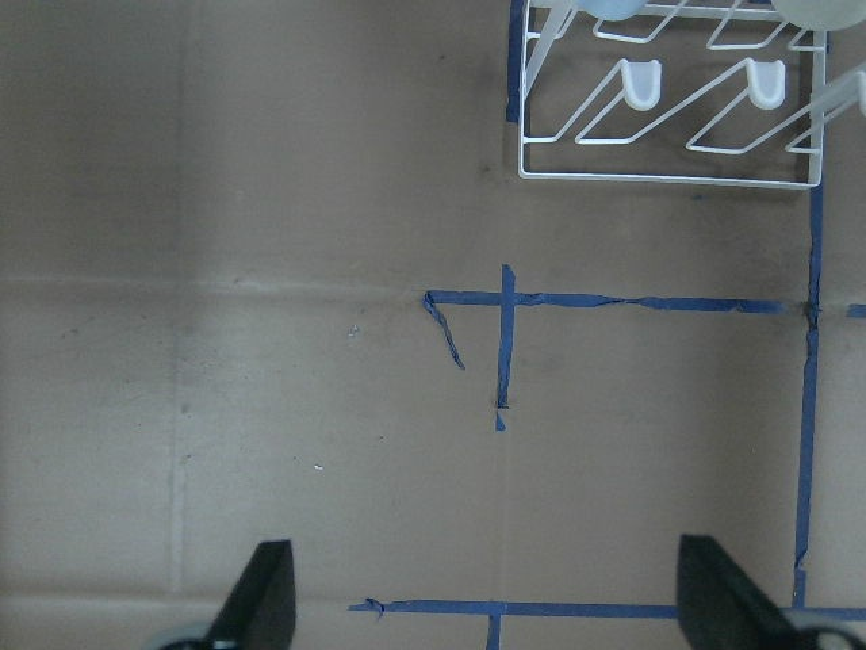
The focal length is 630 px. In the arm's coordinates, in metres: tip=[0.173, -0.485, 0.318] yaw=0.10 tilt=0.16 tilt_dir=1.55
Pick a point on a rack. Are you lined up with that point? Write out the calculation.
Rack: pixel (670, 175)
Where the gripper would land: (446, 420)
Error right in the picture: about 0.176 m
Error up in the picture: about 0.184 m
Picture right, in the arm's axes = (cos(yaw), sin(yaw)) = (cos(0.10), sin(0.10)) = (0.995, 0.100)
Picture up, in the arm's axes = (-sin(yaw), cos(yaw)) = (-0.100, 0.995)
Move = error right * picture right + error up * picture up = 0.176 * (0.995, 0.100) + 0.184 * (-0.100, 0.995) = (0.157, 0.201) m
New position = tip + move = (0.173, -0.485) + (0.157, 0.201) = (0.330, -0.284) m
Distance to move = sqrt(0.157^2 + 0.201^2) = 0.255 m
Lined up (within 0.02 m)? 0.255 >= 0.02, so no
